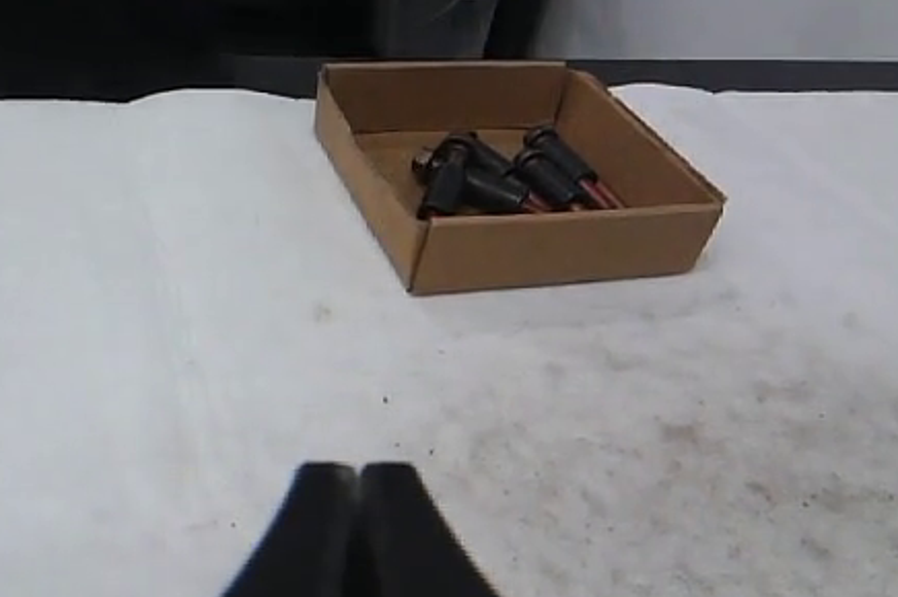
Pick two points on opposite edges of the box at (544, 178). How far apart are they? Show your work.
Physical size ≈ 17.5 cm
Endpoints: (342, 178), (703, 178)
Apparent size = 703 - 342 = 361 px
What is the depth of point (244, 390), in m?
0.379
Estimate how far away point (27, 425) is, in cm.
34.8
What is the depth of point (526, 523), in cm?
34.7
